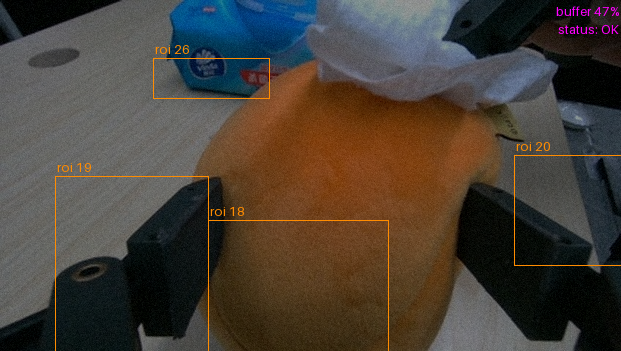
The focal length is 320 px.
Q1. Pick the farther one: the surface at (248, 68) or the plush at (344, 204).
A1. The surface at (248, 68)

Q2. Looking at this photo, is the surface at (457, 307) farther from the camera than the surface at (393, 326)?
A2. Yep

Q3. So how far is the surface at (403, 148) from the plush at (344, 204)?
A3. Approx. 2.0 centimetres

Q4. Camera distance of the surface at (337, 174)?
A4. Approx. 8.0 centimetres

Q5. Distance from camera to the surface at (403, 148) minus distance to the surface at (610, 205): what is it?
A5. Approx. -97.3 centimetres

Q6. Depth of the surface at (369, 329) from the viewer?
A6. Approx. 7.4 centimetres

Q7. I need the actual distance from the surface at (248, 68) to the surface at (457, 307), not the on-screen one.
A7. Approx. 23.3 centimetres

